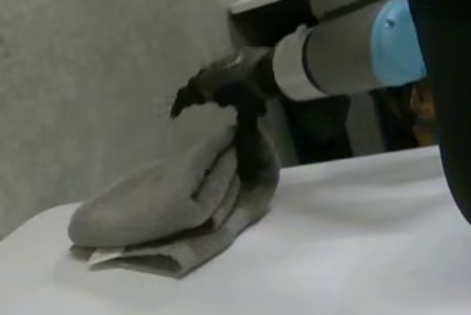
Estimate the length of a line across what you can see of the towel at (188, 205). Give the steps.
Physical size ~ 23.4 cm
Edges: (96, 264), (273, 151)
Apparent size = sqrt((273 - 96)**2 + (264 - 151)**2) = 210 px
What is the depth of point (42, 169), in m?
0.99
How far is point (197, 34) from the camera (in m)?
1.55
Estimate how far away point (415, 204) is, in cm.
56.5
